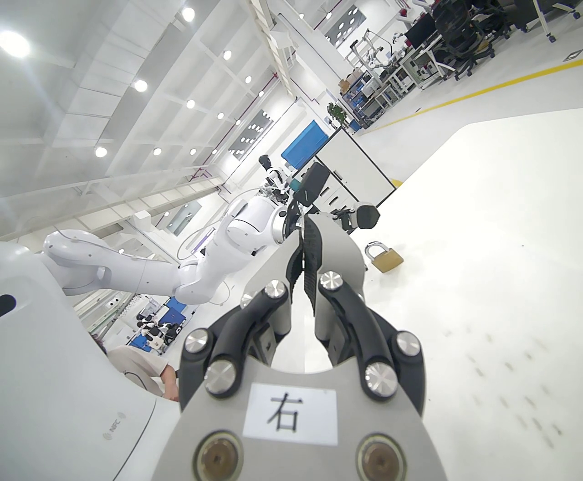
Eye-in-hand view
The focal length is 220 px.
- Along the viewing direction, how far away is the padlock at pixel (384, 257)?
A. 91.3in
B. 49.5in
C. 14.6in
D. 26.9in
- C.
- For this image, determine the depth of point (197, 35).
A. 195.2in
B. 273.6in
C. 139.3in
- C.
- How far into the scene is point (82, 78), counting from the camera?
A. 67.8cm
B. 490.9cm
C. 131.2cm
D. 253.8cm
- D.
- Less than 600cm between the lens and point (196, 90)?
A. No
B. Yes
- B.
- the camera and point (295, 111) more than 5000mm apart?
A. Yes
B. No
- A.
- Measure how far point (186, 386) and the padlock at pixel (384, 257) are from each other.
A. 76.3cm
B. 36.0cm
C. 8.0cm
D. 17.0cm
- B.
